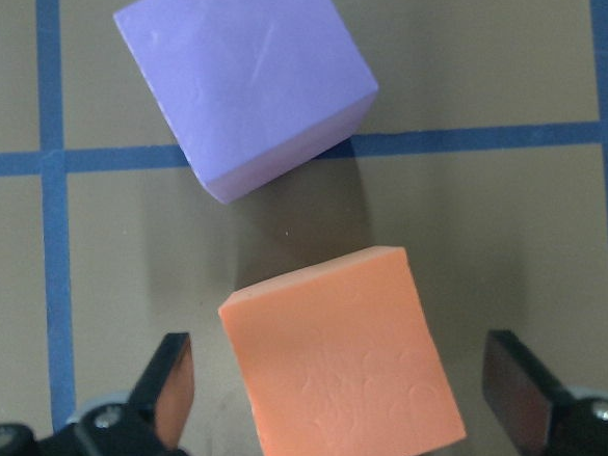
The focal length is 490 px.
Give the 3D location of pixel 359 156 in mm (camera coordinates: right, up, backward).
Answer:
(23, 31, -207)

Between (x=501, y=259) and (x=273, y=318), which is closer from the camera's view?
(x=273, y=318)

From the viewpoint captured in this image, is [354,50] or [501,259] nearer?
[354,50]

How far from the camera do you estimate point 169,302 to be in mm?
203

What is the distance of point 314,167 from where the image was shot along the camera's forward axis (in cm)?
20.6

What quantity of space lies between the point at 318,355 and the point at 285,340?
0.036 ft

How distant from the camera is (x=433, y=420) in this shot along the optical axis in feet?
0.478

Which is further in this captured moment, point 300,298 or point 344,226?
point 344,226

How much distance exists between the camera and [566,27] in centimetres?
21.4

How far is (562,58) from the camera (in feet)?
0.700

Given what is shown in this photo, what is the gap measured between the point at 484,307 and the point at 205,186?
0.131 meters

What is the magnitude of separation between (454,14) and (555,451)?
0.187 meters

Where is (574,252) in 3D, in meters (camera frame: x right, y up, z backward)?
(0.118, -0.011, -0.211)

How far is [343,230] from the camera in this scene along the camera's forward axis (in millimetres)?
206

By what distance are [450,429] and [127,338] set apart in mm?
131

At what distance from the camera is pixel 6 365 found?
19.9 cm

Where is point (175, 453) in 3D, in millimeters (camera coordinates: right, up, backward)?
(-22, -38, -81)

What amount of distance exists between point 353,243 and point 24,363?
0.145 metres

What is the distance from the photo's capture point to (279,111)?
14.8 cm

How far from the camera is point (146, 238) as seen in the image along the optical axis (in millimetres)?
203

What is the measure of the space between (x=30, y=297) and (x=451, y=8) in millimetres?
217
